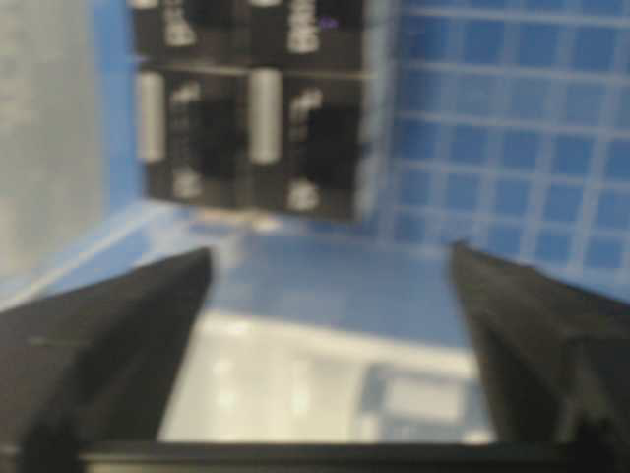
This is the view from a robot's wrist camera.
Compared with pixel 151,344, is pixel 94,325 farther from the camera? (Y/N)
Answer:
N
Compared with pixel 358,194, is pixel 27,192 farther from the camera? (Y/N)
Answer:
N
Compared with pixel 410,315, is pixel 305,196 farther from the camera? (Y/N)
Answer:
N
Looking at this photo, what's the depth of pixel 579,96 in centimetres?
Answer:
27.0
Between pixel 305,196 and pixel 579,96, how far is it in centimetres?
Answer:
12.4
